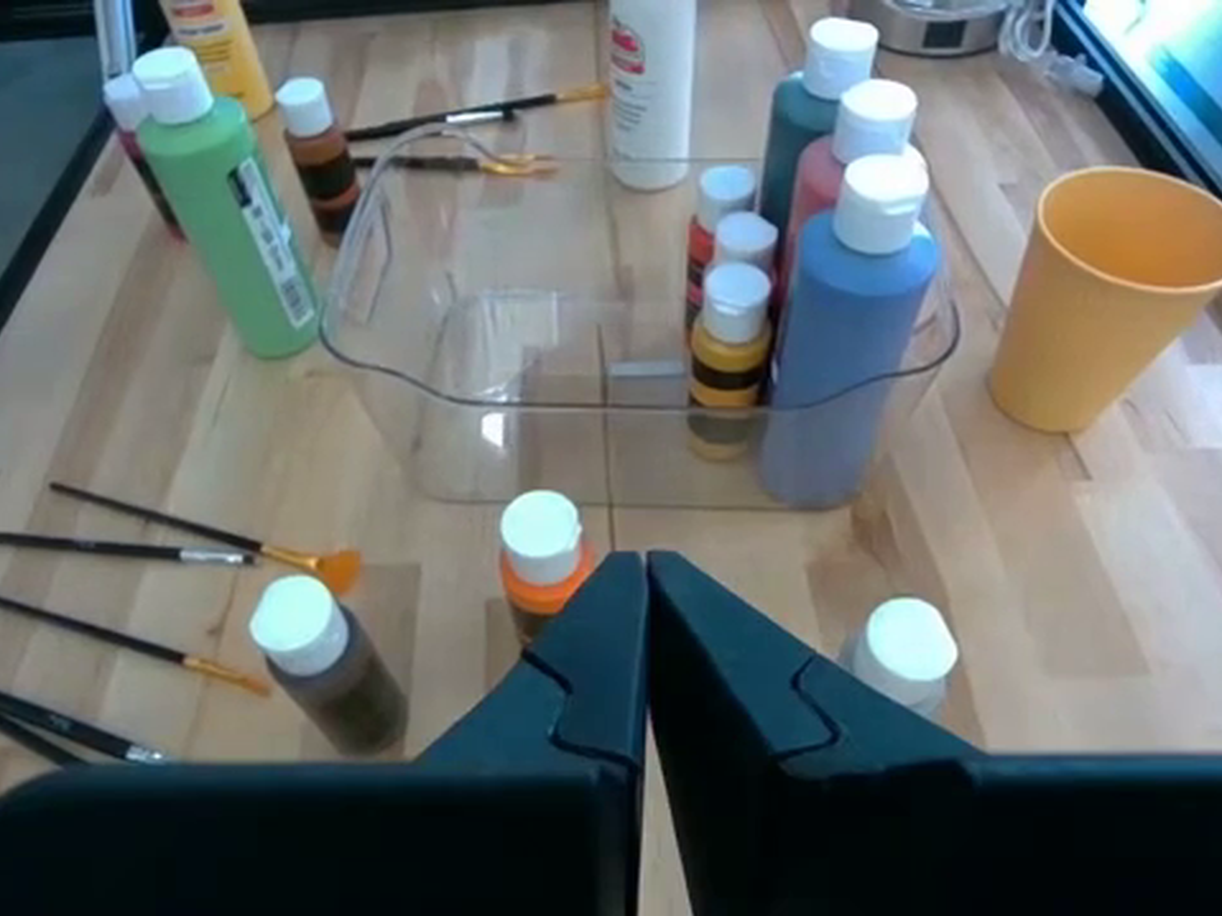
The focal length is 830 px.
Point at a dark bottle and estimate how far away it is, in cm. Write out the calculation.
Position in the image: (325, 664)
Opposite edges: (292, 696), (366, 637)
Apparent span = sqrt((366 - 292)^2 + (696 - 637)^2) = 95 px
Physical span: about 3.0 cm
Depth = focal length * physical span / apparent span = 830 * 3.0 / 95 = 26.2 cm
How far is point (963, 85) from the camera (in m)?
0.60
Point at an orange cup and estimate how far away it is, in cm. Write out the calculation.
Position in the image: (1141, 243)
Opposite edges: (1034, 228), (1157, 351)
Apparent span = sqrt((1157 - 1034)^2 + (351 - 228)^2) = 174 px
Physical span: about 7.5 cm
Depth = focal length * physical span / apparent span = 830 * 7.5 / 174 = 35.8 cm
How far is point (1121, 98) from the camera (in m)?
0.55
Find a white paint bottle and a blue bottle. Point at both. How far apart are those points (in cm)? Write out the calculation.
White paint bottle: pixel (649, 116), depth: about 50.8 cm
Blue bottle: pixel (871, 256), depth: about 28.0 cm
Difference across the image: about 15.3 cm
Depth difference = 50.8 - 28.0 = 22.8 cm
Distance = sqrt(difference across the image^2 + depth difference^2) = sqrt(15.3^2 + 22.8^2) = 27.5 cm
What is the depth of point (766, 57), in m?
0.63
